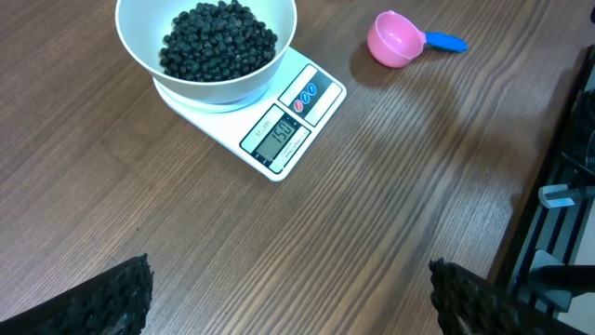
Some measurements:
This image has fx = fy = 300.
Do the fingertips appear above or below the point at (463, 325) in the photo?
above
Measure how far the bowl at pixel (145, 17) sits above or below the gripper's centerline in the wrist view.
up by 7.7 cm
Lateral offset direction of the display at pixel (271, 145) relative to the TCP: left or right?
left
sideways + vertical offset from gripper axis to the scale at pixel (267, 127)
left by 3.5 cm, down by 3.5 cm
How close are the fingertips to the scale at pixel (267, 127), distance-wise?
26.0 cm
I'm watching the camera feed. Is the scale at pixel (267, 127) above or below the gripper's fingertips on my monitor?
above
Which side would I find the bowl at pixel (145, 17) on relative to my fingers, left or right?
left
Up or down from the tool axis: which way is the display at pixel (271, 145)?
down
